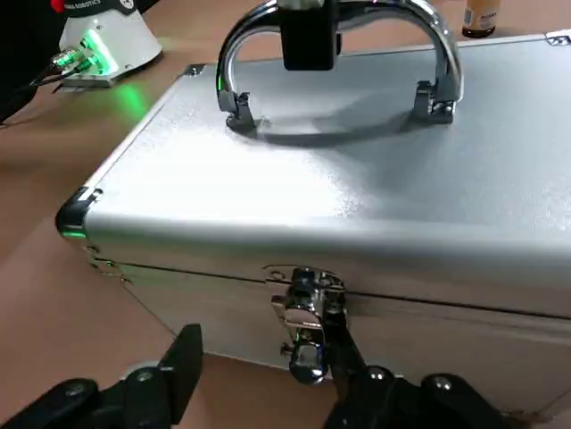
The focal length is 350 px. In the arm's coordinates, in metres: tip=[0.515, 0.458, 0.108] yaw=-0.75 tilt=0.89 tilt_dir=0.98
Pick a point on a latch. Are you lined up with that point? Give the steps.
Latch: pixel (307, 313)
Where the gripper would land if lowered vertically: (305, 402)
Offset right in the image ≈ 0.021 m
Offset up in the image ≈ -0.002 m
Image right, in the arm's axes = (cos(yaw), sin(yaw)) = (cos(-0.75), sin(-0.75)) = (0.732, -0.682)
Image up, in the arm's axes = (-sin(yaw), cos(yaw)) = (0.682, 0.732)
Move = offset right * image right + offset up * image up = 0.021 * (0.732, -0.682) + (-0.002) * (0.682, 0.732) = (0.014, -0.016) m
New position = tip + move = (0.515, 0.458) + (0.014, -0.016) = (0.529, 0.442) m
Distance to move = sqrt(0.014^2 + (-0.016)^2) = 0.021 m
Lined up (within 0.02 m)? 0.021 >= 0.02, so no
